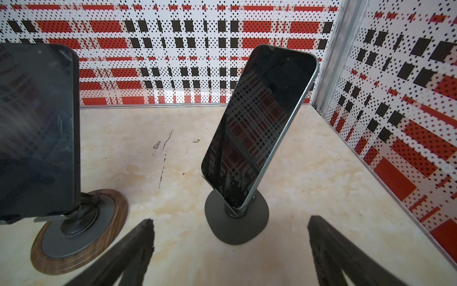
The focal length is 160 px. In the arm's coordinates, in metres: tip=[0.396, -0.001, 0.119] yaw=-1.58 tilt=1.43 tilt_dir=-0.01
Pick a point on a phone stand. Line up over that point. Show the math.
Phone stand: at (235, 229)
Going straight down, the gripper lands: below the image
Gap right in the image ≈ 0.008 m
Gap up in the image ≈ 0.051 m
Image right, in the arm's axes = (cos(yaw), sin(yaw)) = (cos(-1.58), sin(-1.58)) = (-0.009, -1.000)
Image up, in the arm's axes = (-sin(yaw), cos(yaw)) = (1.000, -0.009)
Move = gap right × image right + gap up × image up = 0.008 × (-0.009, -1.000) + 0.051 × (1.000, -0.009) = (0.051, -0.008) m
Target = tip + move = (0.396, -0.001) + (0.051, -0.008) = (0.447, -0.009) m
Length of the move = √(0.051² + (-0.008)²) = 0.052 m
Already lined up (within 0.02 m)? 0.052 ≥ 0.02, so no
